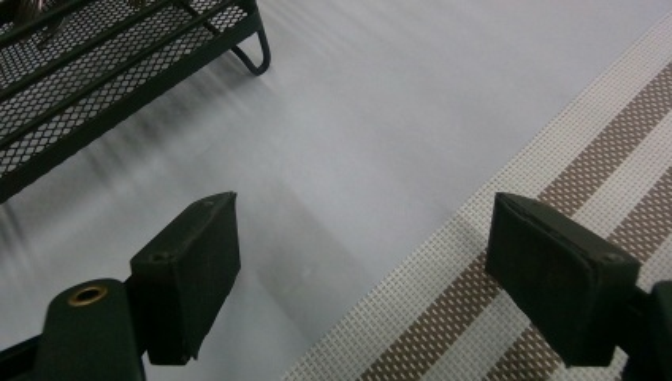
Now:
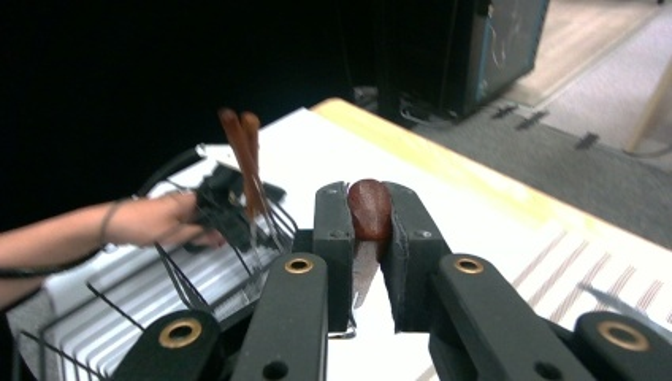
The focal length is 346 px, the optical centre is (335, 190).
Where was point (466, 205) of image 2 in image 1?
out of view
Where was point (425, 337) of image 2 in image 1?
[528, 121]
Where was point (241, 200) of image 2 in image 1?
out of view
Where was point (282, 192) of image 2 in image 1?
out of view
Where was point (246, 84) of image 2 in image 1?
out of view
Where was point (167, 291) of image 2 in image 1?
out of view
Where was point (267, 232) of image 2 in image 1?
out of view
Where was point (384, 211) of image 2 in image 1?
moved
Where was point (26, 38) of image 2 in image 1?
out of view
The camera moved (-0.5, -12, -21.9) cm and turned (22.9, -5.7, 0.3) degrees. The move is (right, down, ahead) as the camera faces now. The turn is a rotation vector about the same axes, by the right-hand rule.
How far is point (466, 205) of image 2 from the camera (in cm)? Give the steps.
In image 1: out of view, so can't triangulate
Estimated depth ≈ 45.4 cm
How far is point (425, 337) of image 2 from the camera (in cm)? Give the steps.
In image 1: (528, 121)
Lens distortion: small
Without the rotation = (528, 121) rotated by (-22.9, 5.7, -0.3) degrees = (576, 260)
Disparity in x = 576 − 425 = 151 px
Pixels from centre = 576 − 335 = 241 px
Depth = (focal length × move right − pixels from centre × move ahead) / disparity = (346 × (-0.5) − 241 × (-21.9)) / 151 = (-173 − (-5277.9)) / 151 = 5104.9 / 151 = 33.8 cm
